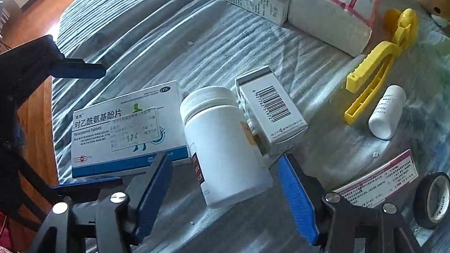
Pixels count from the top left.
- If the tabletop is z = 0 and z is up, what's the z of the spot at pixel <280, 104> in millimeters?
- 31 millimetres
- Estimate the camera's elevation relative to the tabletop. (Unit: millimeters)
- 165 millimetres
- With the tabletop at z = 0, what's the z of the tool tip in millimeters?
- 34 millimetres
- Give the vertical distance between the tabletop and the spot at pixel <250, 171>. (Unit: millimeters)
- 43 millimetres
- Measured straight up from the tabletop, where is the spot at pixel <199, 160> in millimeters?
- 38 millimetres
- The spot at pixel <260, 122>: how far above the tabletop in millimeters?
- 32 millimetres
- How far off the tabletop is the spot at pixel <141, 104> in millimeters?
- 16 millimetres
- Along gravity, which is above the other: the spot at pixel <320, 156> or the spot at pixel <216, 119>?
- the spot at pixel <216, 119>
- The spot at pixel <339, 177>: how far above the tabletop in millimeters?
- 0 millimetres
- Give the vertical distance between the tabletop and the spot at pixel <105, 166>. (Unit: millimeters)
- 16 millimetres
